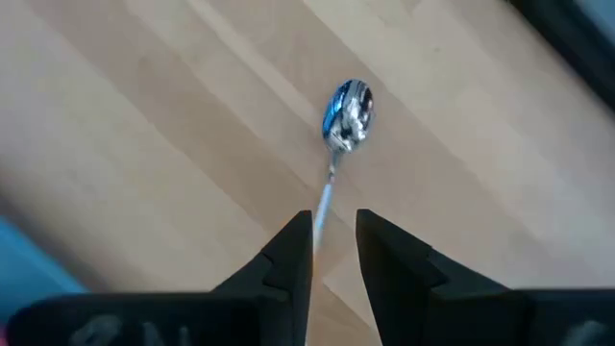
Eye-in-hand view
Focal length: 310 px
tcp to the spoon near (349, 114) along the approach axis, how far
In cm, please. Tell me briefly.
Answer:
Close to 12.5 cm.
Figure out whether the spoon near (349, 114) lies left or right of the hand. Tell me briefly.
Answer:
Easy: right.
